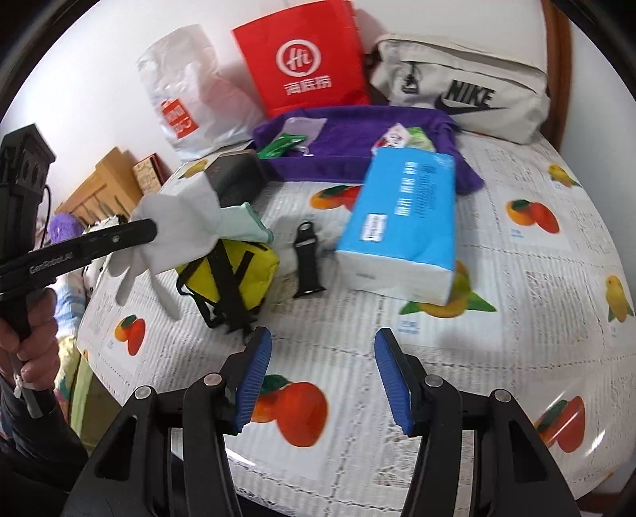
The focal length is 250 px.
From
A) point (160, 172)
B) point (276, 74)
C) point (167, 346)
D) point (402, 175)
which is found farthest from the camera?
point (160, 172)

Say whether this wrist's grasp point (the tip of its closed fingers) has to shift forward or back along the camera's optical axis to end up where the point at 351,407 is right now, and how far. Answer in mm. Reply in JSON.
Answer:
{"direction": "forward", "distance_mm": 34}

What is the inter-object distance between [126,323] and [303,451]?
11.99 inches

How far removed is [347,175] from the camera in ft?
0.996

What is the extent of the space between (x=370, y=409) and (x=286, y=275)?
0.494ft

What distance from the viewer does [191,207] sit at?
0.560 ft

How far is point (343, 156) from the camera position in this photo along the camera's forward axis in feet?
0.938

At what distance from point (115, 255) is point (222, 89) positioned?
44.2 cm

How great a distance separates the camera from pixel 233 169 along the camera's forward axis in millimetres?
290

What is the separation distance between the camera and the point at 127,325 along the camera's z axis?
26.3 centimetres

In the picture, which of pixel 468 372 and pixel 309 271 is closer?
pixel 468 372

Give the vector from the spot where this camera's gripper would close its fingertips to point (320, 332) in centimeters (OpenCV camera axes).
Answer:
(-0.3, 1.6, 7.4)

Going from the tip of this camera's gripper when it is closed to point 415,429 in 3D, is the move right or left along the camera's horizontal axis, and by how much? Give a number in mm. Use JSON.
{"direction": "right", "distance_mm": 28}

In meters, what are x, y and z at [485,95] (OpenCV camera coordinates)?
(0.281, -0.303, 0.269)

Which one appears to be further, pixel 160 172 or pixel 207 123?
pixel 160 172

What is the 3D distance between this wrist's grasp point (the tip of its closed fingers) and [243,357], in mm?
51

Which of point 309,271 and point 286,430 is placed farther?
point 309,271

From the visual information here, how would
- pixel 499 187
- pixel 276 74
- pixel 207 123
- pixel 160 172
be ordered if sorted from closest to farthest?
pixel 499 187 → pixel 276 74 → pixel 207 123 → pixel 160 172

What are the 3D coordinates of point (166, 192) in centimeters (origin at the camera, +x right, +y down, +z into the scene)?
(-36.1, -18.0, 46.2)

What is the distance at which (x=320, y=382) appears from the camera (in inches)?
7.07

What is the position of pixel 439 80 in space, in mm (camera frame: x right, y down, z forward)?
(200, -326, 291)

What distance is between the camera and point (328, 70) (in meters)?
0.359

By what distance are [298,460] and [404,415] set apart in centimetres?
13.1

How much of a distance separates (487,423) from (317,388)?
141 millimetres

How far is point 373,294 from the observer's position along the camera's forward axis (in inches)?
8.39

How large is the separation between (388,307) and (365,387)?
2.78 inches

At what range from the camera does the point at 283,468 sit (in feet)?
0.465
